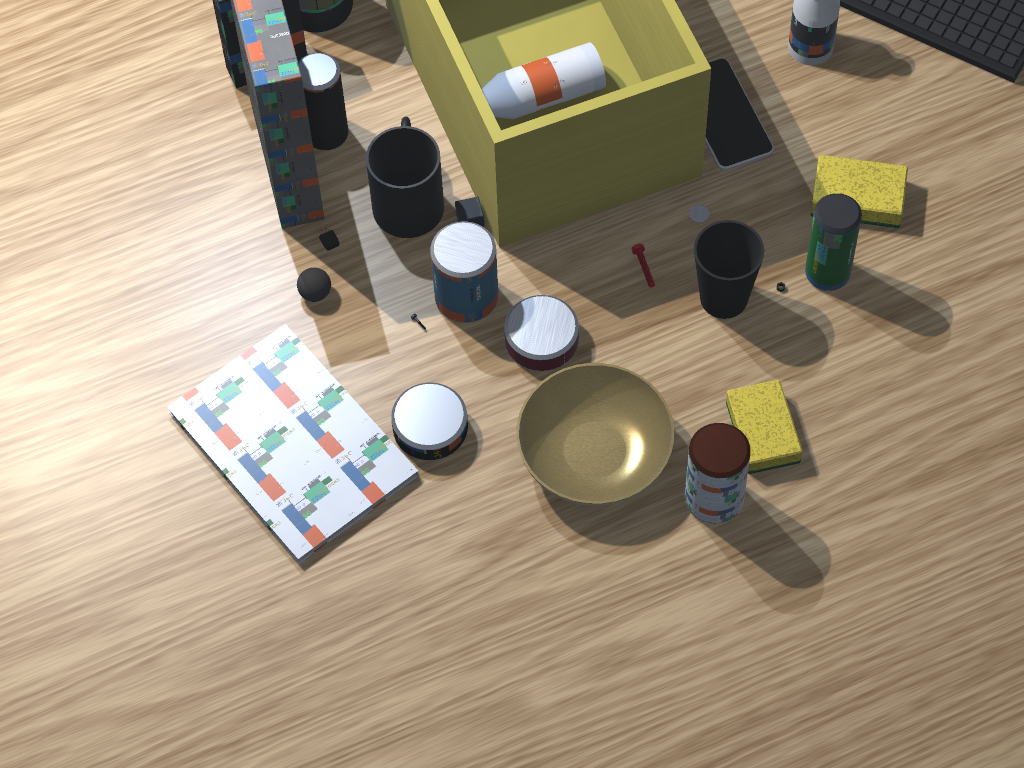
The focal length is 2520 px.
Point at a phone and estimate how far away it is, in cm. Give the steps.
Pixel: (733, 121)
Opposite edges: (706, 126), (750, 103)
Span in the image = sqrt((750 - 706)^2 + (126 - 103)^2) = 50 px
Physical span ≈ 6.3 cm
Distance from the camera = focal length * physical span / span in the image = 2520 * 6.3 / 50 = 317.5 cm
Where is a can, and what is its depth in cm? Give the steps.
Pixel: (464, 271)
Opposite edges: (433, 275), (496, 269)
Span in the image = sqrt((496 - 433)^2 + (275 - 269)^2) = 63 px
Physical span ≈ 7.1 cm
Distance from the camera = focal length * physical span / span in the image = 2520 * 7.1 / 63 = 284.0 cm
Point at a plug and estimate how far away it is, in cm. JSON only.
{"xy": [328, 237], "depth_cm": 295.8}
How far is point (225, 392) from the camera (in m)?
2.86
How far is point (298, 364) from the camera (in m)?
2.87
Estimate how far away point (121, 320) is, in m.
2.92
